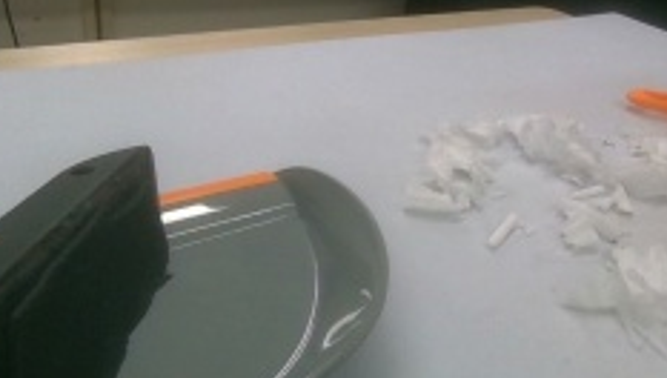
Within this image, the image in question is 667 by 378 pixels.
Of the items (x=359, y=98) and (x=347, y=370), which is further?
(x=359, y=98)

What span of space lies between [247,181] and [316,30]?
0.331 m

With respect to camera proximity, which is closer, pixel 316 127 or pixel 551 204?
pixel 551 204

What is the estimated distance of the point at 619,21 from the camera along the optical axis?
689 millimetres

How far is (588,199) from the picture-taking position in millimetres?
330

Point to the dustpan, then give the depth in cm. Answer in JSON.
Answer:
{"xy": [247, 296], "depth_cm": 24.3}

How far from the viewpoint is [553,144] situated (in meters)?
0.379

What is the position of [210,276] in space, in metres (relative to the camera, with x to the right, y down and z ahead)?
(-0.047, 0.033, 0.250)

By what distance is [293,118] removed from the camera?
381 millimetres

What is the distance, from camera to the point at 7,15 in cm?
131.5

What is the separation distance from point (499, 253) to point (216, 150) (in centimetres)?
15.7

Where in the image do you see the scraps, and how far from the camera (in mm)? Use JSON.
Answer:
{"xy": [573, 199], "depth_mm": 328}

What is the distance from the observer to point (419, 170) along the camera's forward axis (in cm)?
34.0

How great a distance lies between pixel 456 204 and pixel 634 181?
0.387 feet

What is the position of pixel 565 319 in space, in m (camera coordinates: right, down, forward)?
(0.093, 0.052, 0.247)

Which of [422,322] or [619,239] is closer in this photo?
[422,322]

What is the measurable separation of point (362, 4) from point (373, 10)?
0.157 ft

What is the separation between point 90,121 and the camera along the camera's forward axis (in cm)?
35.1

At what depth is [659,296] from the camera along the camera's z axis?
26.4 cm
